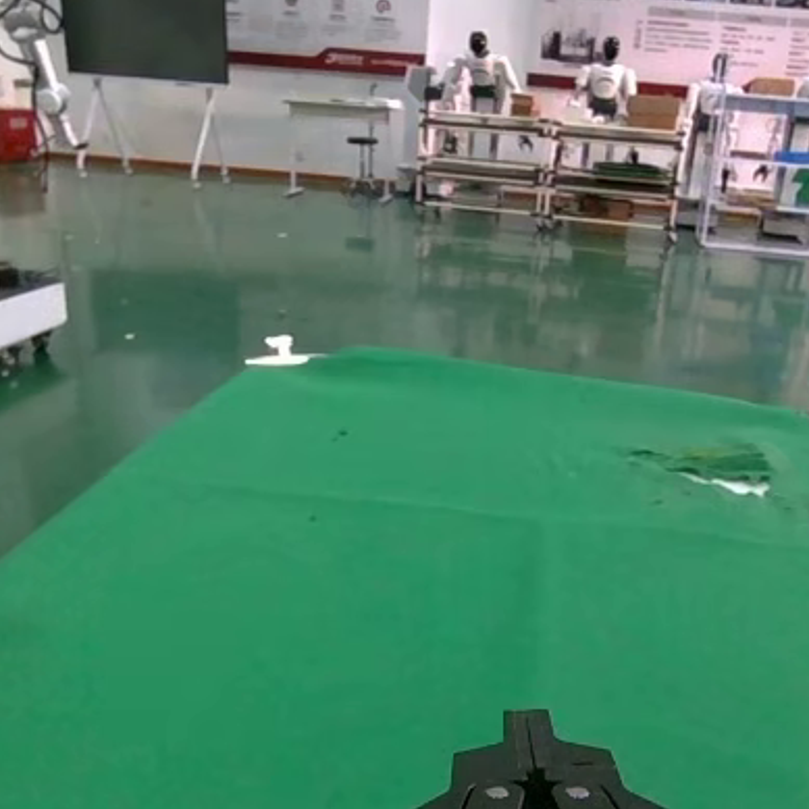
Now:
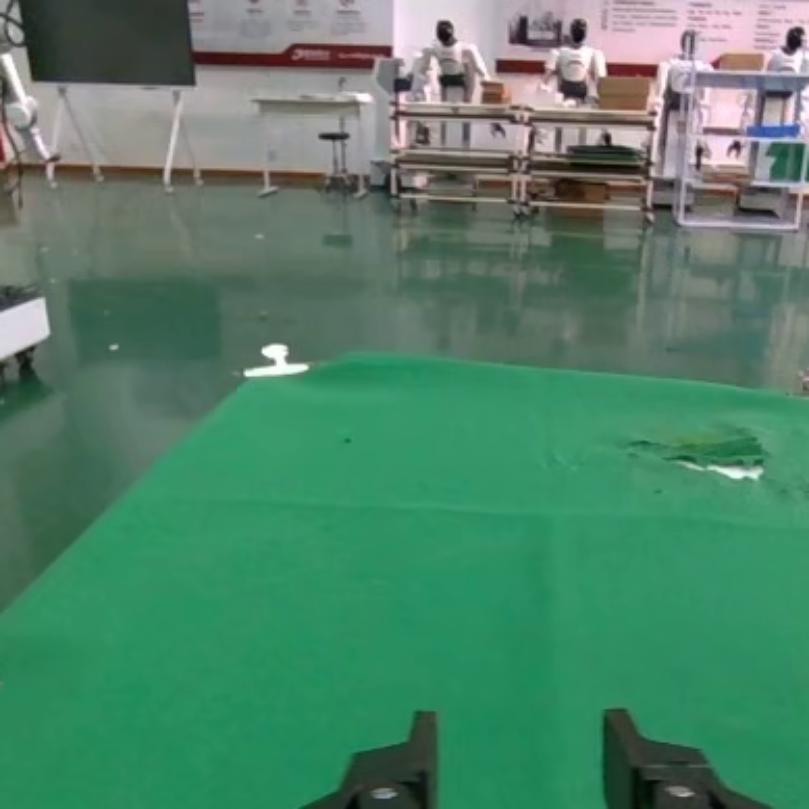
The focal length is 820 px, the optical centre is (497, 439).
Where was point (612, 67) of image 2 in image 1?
[643, 86]
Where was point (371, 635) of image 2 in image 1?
[346, 630]
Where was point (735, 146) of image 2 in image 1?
[761, 170]
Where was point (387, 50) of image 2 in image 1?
[420, 59]
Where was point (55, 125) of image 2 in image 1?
[88, 117]
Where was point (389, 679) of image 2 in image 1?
[360, 676]
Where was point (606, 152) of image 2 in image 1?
[632, 170]
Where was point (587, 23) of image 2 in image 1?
[620, 42]
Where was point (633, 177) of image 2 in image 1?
[658, 196]
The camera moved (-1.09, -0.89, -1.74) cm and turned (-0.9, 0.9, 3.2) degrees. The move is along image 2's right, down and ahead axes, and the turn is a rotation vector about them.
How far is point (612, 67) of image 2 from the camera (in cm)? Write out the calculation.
Match in image 1: (643, 86)
Lens distortion: small
Corrected for the turn = (643, 86) rotated by (0.9, -0.9, -3.2) degrees = (610, 64)
Disparity in y = 64 - 67 = -3 px, too small to triangulate
Depth by eye ≈ 545.7 cm
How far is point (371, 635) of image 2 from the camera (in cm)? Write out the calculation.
Match in image 1: (346, 630)
Lens distortion: small
Corrected for the turn = (346, 630) rotated by (0.9, -0.9, -3.2) degrees = (344, 625)
Disparity in x = 344 - 371 = -27 px
Pixels from centre = 344 - 497 = -153 px
Depth = (focal length * move right - pixels from centre * move ahead) / disparity = (820 * (-1.09) - (-153) * (-1.74)) / (-27) = (-893.8 - 266.22) / (-27) = -1160.02 / (-27) = 43.0 cm
